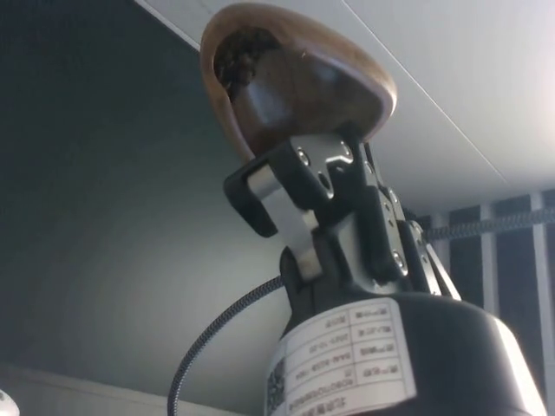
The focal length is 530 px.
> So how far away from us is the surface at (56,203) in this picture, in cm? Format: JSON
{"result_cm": 105.5}
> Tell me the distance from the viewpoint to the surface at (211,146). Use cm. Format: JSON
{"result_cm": 141.5}
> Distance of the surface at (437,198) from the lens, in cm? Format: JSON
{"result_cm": 207.5}
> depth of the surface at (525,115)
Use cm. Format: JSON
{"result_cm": 152.9}
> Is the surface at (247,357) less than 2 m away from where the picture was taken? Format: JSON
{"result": true}
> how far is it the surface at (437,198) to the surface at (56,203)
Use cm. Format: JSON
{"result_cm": 147.3}
